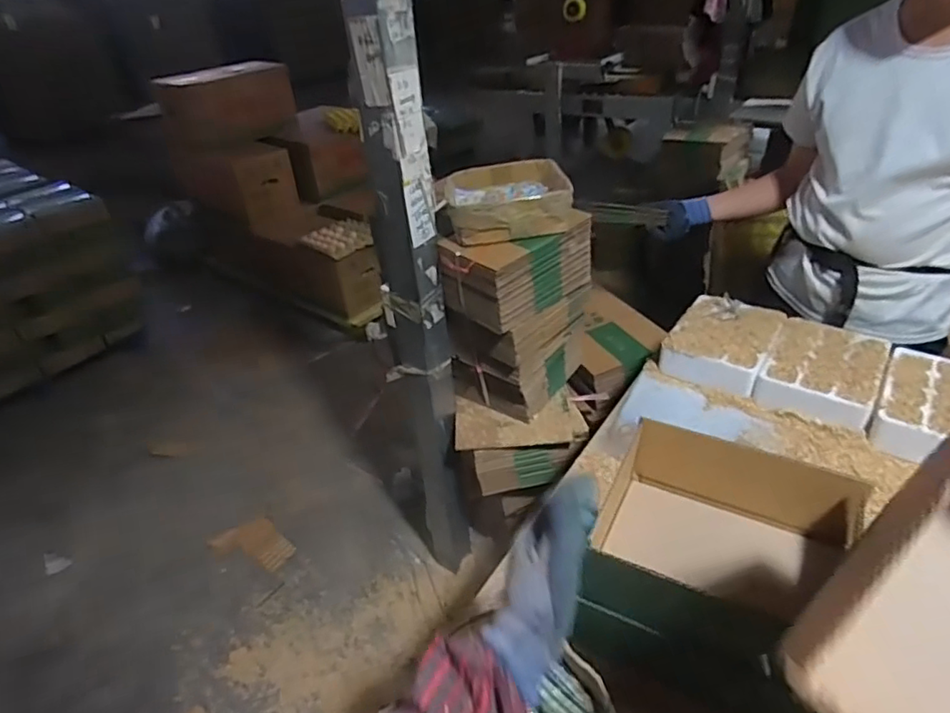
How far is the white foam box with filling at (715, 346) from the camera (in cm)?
117.0
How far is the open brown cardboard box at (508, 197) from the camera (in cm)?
115.6
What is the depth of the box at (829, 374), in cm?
108.1
